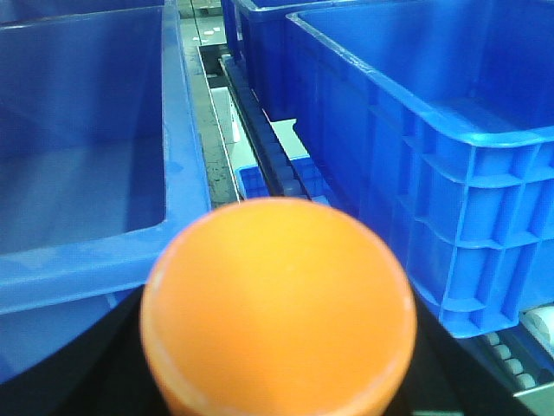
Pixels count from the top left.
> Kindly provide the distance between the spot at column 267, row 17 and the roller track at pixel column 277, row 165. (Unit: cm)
about 21 cm
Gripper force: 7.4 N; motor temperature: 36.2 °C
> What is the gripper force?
7.4 N
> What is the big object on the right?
A plastic bin
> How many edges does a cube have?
A cube has 12 edges.
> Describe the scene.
A rounded object is held close to the camera at the bottom of the view, with dark gripper parts around it. Behind it are large plastic bins on the left and right. Between and beneath them are parts of a dark rail and some rollers.
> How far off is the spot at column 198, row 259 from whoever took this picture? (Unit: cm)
about 9 cm
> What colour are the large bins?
The large bins are blue.
